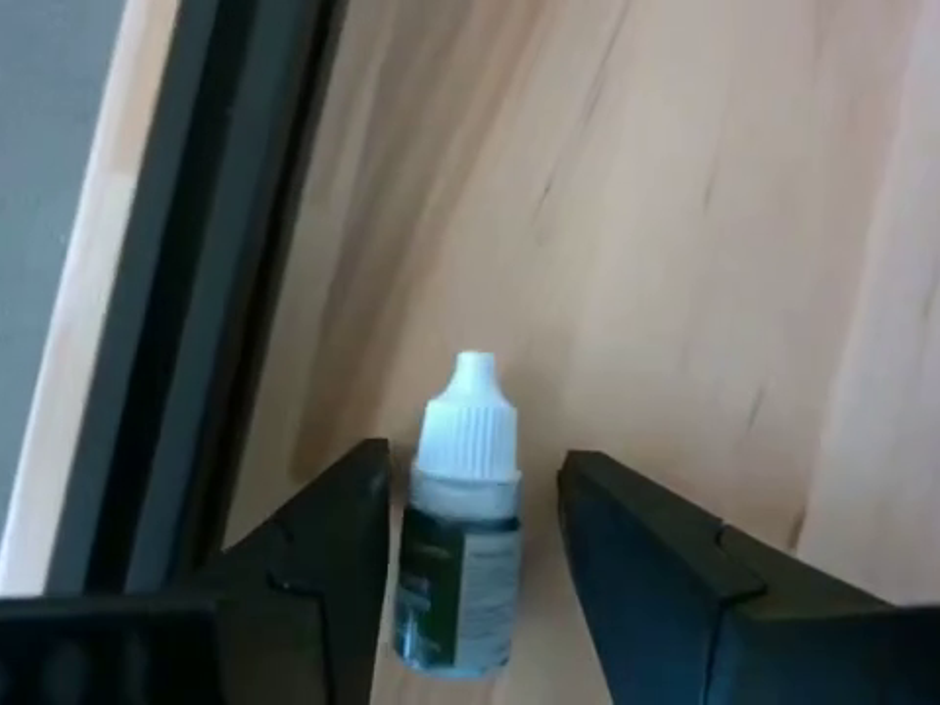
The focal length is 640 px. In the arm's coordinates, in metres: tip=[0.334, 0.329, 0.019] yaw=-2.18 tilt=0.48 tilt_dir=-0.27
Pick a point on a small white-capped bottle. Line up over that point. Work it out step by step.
Small white-capped bottle: pixel (459, 514)
Going straight down, the gripper lands at: (483, 472)
Offset right in the picture ≈ -0.002 m
Offset up in the picture ≈ -0.005 m
Picture right, in the arm's axes = (cos(yaw), sin(yaw)) = (cos(-2.18), sin(-2.18)) = (-0.572, -0.820)
Picture up, in the arm's axes = (-sin(yaw), cos(yaw)) = (0.820, -0.572)
Move = offset right × picture right + offset up × picture up = -0.002 × (-0.572, -0.820) + (-0.005) × (0.820, -0.572) = (-0.003, 0.004) m
New position = tip + move = (0.334, 0.329) + (-0.003, 0.004) = (0.331, 0.333) m
Length of the move = √((-0.003)² + 0.004²) = 0.005 m
Lined up before moving (within 0.02 m)? 0.005 < 0.02, so yes
